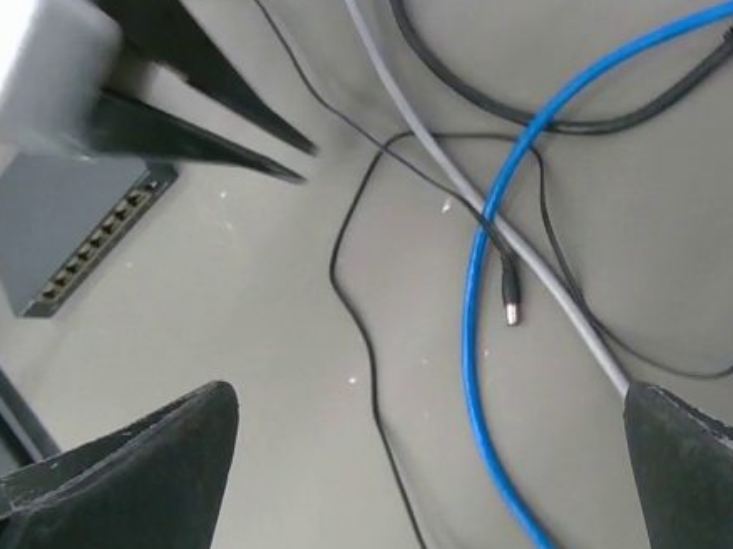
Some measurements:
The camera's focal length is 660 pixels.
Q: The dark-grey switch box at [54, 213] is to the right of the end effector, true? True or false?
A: false
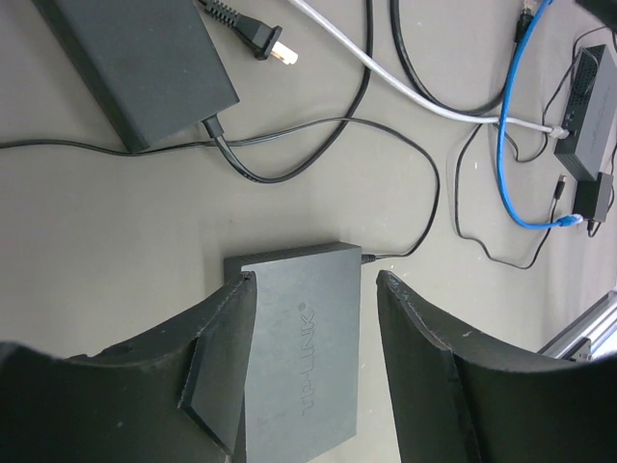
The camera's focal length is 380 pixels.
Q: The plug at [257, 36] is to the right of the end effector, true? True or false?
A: false
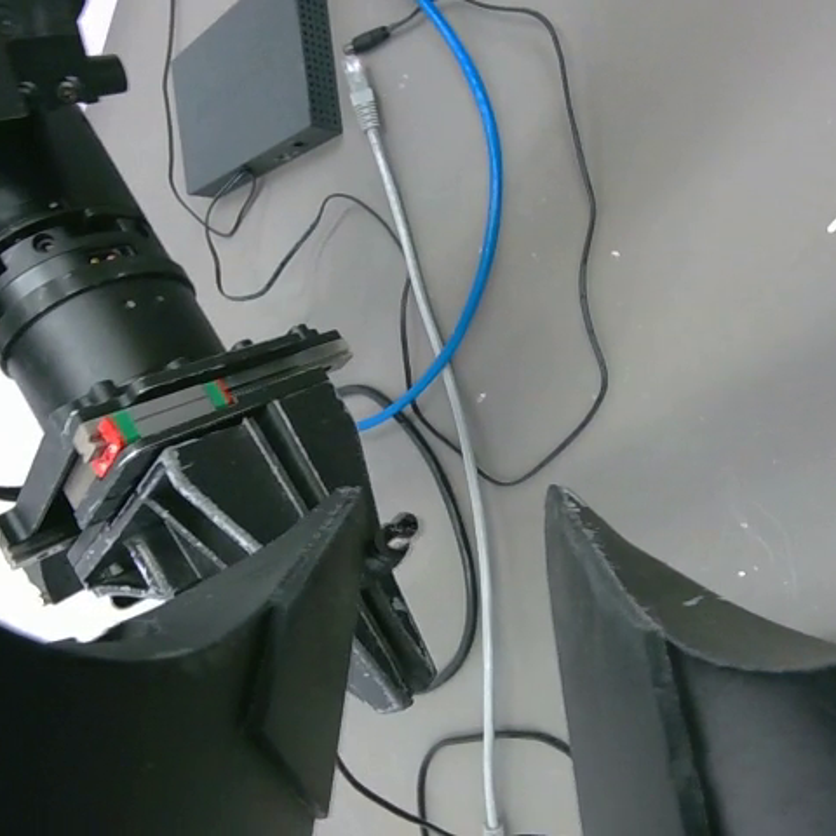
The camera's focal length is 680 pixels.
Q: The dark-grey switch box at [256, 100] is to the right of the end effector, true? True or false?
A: false
